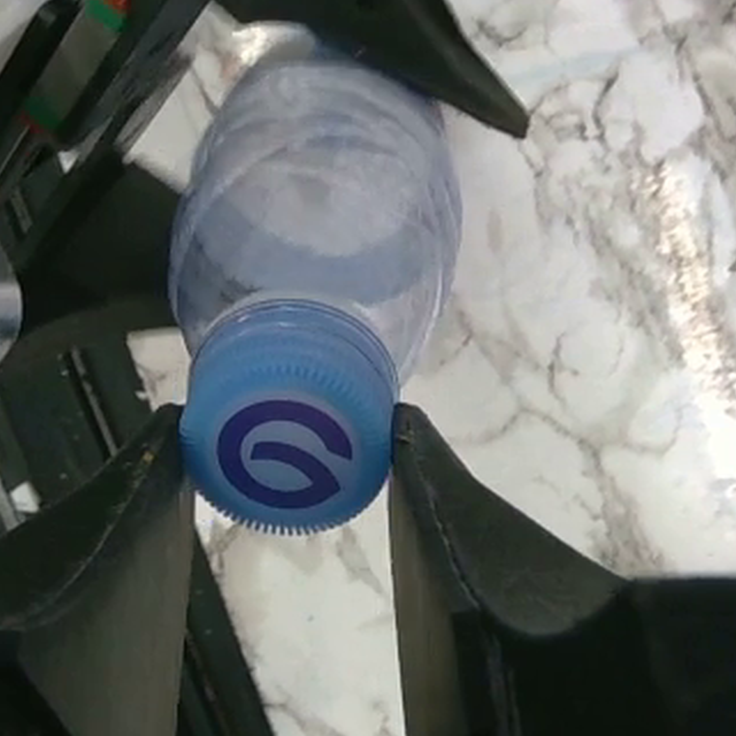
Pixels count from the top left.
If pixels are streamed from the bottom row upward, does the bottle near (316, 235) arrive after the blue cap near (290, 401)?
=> yes
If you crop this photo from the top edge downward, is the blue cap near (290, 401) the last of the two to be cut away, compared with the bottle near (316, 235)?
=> yes
